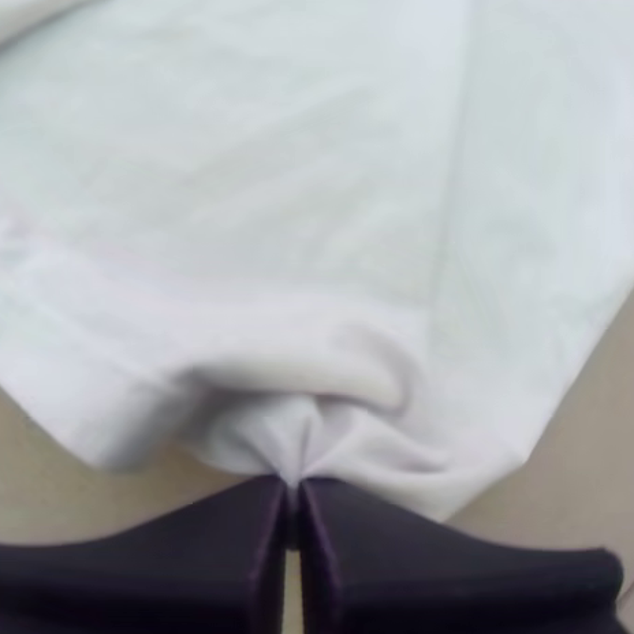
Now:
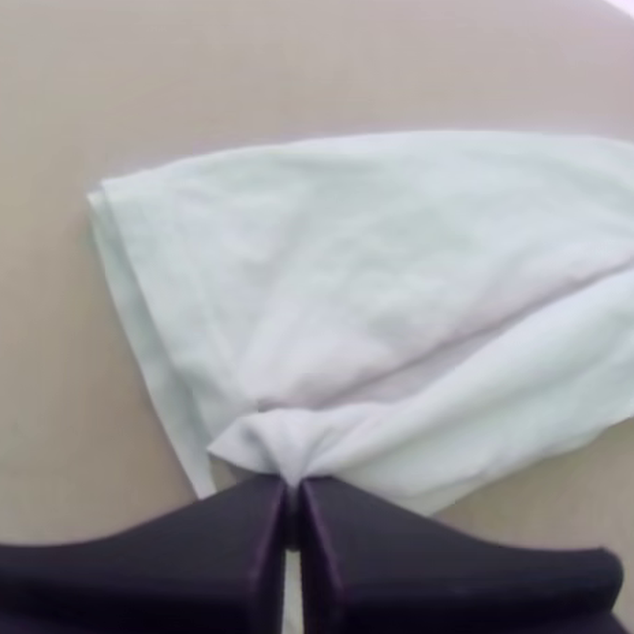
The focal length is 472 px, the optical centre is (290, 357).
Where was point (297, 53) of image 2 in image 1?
out of view
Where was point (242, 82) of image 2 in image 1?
out of view
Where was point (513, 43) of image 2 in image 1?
out of view
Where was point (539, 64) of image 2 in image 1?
out of view
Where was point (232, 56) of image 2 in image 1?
out of view
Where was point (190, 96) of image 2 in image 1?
out of view
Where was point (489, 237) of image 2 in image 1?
out of view
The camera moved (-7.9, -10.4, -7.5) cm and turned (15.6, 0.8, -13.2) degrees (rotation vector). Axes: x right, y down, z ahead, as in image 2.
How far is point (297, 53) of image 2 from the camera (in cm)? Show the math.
Match in image 1: out of view, so can't triangulate
Estimated depth: about 22.2 cm
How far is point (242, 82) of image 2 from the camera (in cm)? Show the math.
Match in image 1: out of view, so can't triangulate
Estimated depth: about 21.1 cm
